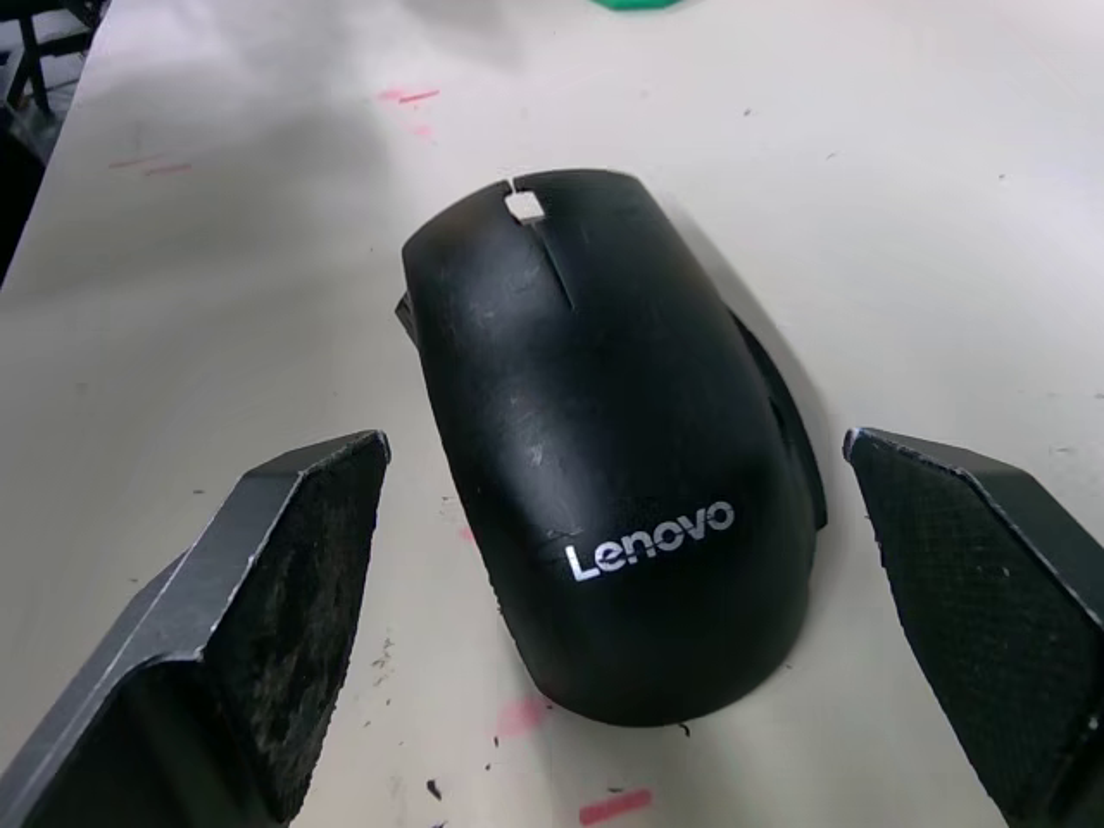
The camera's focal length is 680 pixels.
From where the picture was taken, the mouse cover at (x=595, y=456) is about 11.5 cm away.
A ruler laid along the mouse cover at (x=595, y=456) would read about 12.0 cm.
